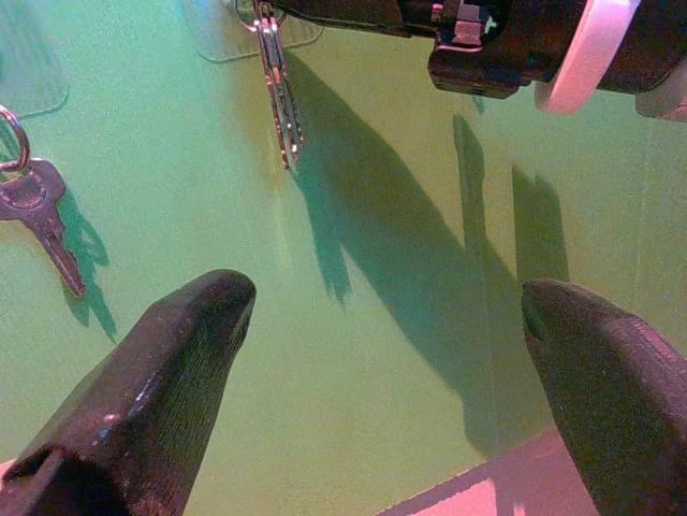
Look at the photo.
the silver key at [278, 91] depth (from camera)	18.2 cm.
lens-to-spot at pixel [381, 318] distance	23.9 cm.
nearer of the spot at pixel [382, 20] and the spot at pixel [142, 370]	The spot at pixel [142, 370].
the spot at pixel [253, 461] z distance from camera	23.6 cm.
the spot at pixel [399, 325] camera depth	24.4 cm.
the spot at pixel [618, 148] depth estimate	25.8 cm.
